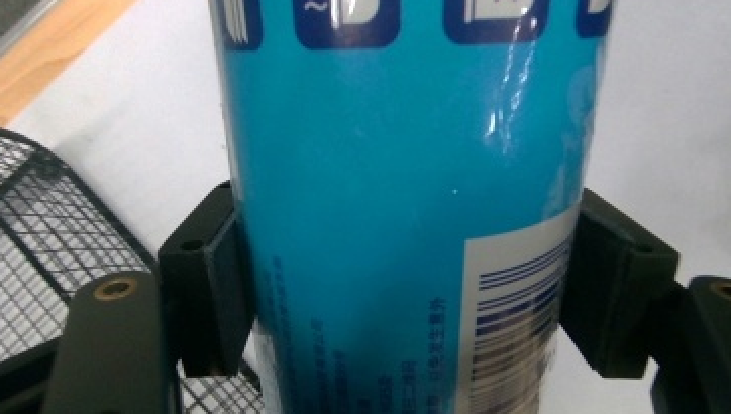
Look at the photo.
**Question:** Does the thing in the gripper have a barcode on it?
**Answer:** Yes, there is a barcode printed on its side.

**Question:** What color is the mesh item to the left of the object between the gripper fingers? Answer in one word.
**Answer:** Black

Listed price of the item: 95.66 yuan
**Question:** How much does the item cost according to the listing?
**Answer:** The item is listed at 95.66 yuan.

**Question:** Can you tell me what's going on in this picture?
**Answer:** A black two-fingered gripper is on either side of a shiny blue cylinder with printed text and a barcode. Behind it is a pale surface, with a black wire mesh item on the left and a bit of wood in the upper left corner.

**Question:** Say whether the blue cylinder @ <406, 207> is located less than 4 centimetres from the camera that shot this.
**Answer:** no

